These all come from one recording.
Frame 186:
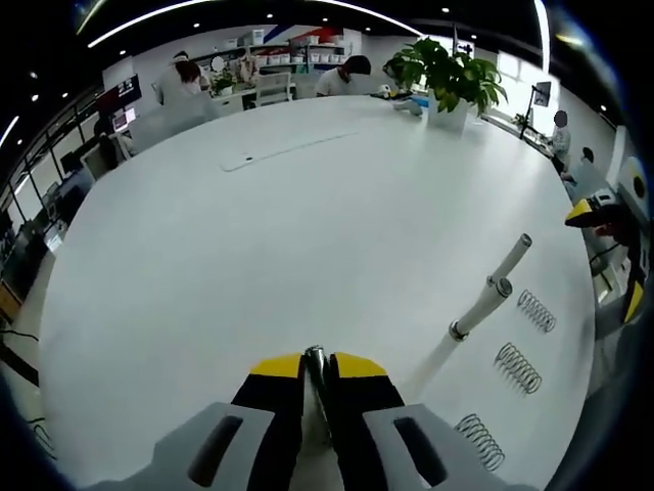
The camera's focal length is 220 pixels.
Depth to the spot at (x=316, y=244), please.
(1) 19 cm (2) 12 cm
(1)
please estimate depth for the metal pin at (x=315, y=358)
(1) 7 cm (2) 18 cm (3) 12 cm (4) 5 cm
(3)
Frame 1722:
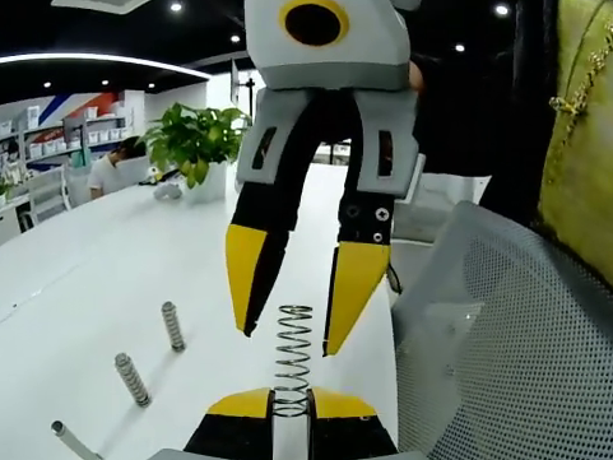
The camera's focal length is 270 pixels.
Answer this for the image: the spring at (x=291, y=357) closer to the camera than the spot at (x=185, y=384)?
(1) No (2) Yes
(1)
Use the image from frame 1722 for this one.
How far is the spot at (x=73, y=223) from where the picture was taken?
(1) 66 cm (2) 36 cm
(1)
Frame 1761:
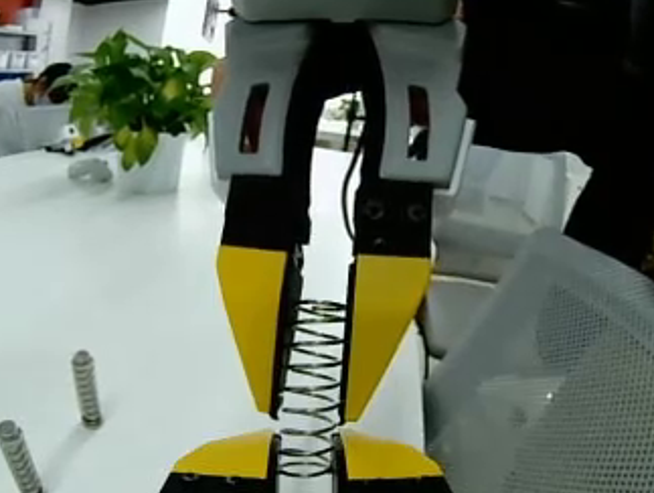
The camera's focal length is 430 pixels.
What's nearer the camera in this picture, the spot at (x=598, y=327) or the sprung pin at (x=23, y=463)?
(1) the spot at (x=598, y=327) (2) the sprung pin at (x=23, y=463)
(2)
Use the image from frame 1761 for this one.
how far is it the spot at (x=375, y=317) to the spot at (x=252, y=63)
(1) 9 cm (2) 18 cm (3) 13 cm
(1)
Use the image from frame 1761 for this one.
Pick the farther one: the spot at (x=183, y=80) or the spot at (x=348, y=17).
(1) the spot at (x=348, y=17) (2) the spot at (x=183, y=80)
(2)
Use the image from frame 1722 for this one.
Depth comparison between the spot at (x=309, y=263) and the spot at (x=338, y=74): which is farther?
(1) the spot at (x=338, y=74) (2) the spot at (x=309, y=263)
(2)
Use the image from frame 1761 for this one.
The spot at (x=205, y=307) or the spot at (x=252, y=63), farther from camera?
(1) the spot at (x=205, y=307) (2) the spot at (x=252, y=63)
(1)
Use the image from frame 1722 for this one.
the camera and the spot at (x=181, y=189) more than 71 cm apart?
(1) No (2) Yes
(2)
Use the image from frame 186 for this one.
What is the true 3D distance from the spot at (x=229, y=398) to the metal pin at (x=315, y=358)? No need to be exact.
6 cm.
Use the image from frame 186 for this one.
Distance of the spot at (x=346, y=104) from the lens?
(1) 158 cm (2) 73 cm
(2)
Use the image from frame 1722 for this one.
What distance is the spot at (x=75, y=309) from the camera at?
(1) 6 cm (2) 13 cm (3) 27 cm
(3)
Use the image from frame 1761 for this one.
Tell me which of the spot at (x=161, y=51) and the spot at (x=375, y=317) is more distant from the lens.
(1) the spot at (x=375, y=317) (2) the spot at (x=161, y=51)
(2)
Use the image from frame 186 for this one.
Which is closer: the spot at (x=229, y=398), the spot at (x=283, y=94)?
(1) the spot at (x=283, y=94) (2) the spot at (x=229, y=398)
(2)
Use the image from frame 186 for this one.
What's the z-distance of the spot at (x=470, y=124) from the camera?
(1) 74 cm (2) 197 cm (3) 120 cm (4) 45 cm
(1)
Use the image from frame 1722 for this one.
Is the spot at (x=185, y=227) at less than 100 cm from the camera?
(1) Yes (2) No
(1)
